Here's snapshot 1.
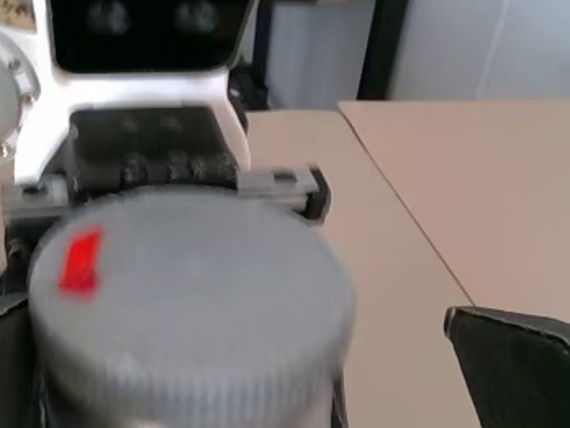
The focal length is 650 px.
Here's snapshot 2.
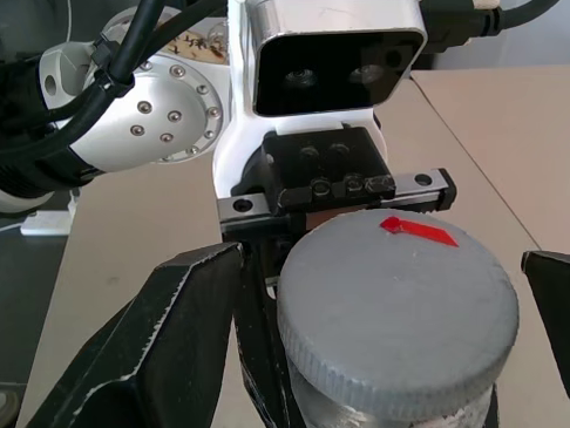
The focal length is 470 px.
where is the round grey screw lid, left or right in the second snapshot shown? Right
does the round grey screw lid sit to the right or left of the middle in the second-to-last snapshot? Left
